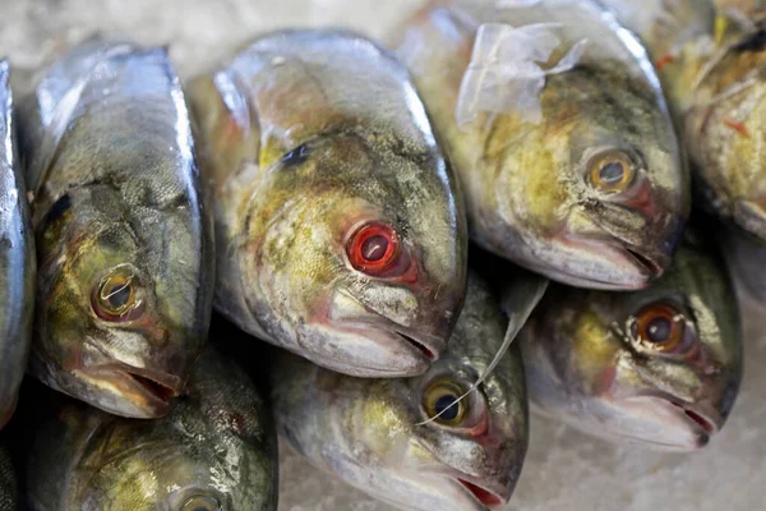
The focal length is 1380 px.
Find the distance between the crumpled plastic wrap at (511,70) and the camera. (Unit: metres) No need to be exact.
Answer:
0.46 metres
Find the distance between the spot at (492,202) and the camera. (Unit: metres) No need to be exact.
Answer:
0.45 metres
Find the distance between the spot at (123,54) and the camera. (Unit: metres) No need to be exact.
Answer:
0.45 metres
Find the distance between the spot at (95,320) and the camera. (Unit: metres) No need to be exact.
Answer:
0.38 metres
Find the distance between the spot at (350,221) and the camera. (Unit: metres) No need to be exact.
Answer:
0.40 metres
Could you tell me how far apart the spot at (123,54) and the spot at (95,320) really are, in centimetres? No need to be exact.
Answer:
11 centimetres
